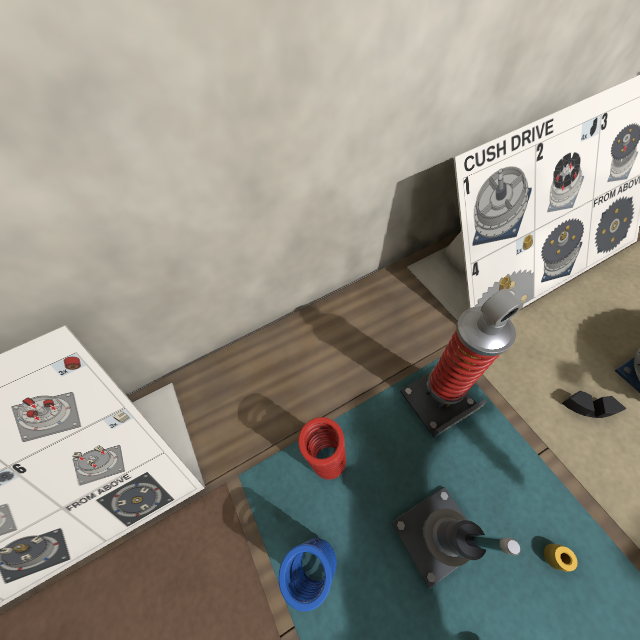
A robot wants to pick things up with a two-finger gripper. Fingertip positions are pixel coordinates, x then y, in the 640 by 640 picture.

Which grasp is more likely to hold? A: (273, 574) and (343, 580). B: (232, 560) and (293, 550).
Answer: A

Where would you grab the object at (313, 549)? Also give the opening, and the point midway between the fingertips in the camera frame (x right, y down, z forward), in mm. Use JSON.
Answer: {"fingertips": [[286, 541], [333, 606]], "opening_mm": 74, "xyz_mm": [-12, 265, 344]}

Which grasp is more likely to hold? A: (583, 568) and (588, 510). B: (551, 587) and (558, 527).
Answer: B

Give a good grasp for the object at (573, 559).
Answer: [[552, 534], [561, 581]]

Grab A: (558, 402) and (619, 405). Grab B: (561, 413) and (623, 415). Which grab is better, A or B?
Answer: A

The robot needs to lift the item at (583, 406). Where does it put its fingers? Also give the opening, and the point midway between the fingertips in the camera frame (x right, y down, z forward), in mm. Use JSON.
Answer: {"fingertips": [[592, 394], [604, 423]], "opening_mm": 45, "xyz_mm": [423, 135, 497]}

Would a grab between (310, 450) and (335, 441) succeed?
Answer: No

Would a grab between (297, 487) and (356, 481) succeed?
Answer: No

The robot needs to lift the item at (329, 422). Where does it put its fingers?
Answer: [[294, 458], [350, 433]]

